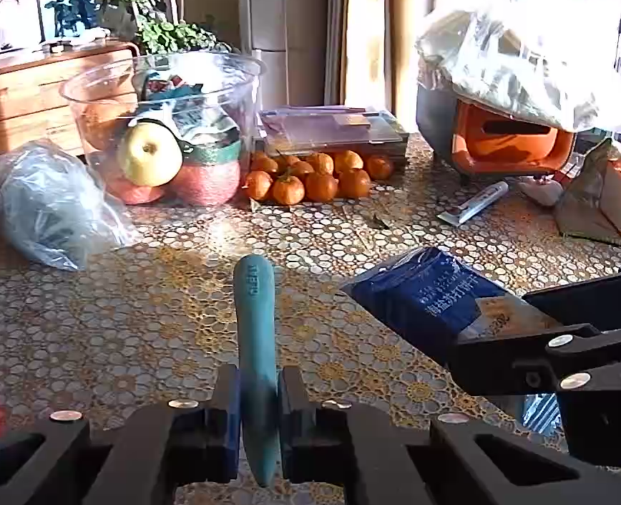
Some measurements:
> Would the small tube at pixel (474, 203) be more than 0.3 m from the camera in this shot?
yes
> distance from camera to the slim teal pen-like stick at pixel (255, 337)? Tell me briefly.
It's 0.119 m away.
> what is distance of the plastic bag at pixel (49, 203) to the camera
Tell me briefly.
Depth: 0.460 m.
> Which is nearer in depth, the spot at (26, 3) or the spot at (505, 212)? Tell me briefly.
The spot at (505, 212) is closer to the camera.
> Estimate how far from the lens the spot at (248, 296) is. Tell me briefly.
Maybe 0.120 m.
> What's the camera depth reading for the spot at (564, 268)? Tell me briefly.
It's about 0.506 m away.
> how far past the spot at (262, 405) is the spot at (486, 403), depth-wise
Tell me briefly.
About 0.243 m further away.
> Is the spot at (398, 470) at less than 0.03 m from the camera?
no
